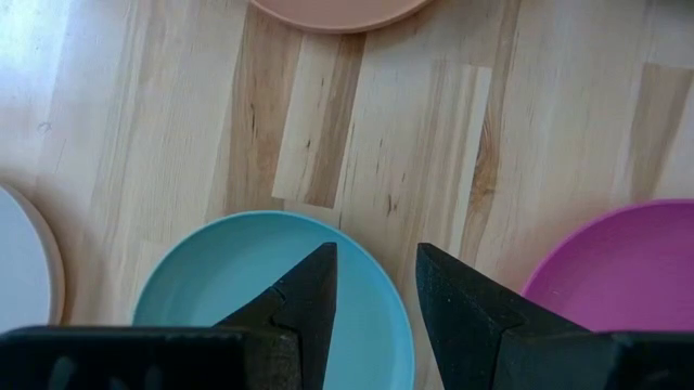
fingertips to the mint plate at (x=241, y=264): 15.9 centimetres
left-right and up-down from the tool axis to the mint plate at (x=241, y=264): 8.5 centimetres to the left, then 7.0 centimetres down
